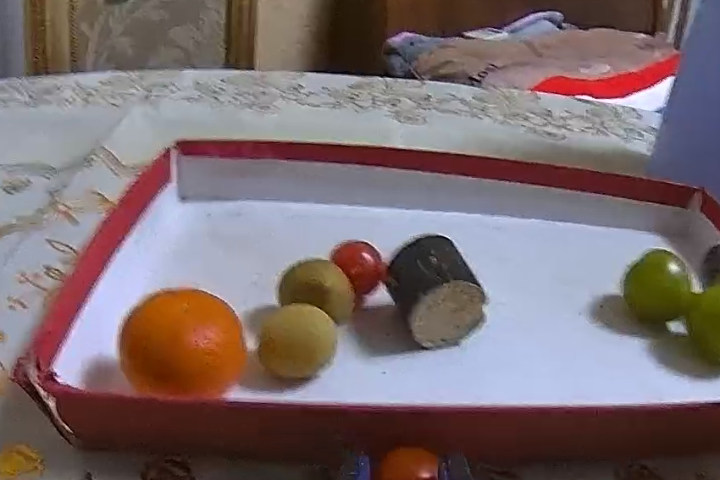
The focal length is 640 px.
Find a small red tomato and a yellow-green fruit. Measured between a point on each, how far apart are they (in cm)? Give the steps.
Small red tomato: pixel (359, 262), depth ~ 26.2 cm
Yellow-green fruit: pixel (298, 338), depth ~ 22.1 cm
Difference in the image plane ~ 3.5 cm
Depth difference = 26.2 - 22.1 = 4.1 cm
Straight-line distance = sqrt(difference in the image plane**2 + depth difference**2) = sqrt(3.5**2 + 4.1**2) = 5.4 cm
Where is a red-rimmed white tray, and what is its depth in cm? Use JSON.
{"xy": [557, 377], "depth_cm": 25.0}
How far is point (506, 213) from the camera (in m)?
0.359
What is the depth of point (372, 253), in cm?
26.6
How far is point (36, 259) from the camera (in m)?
0.268
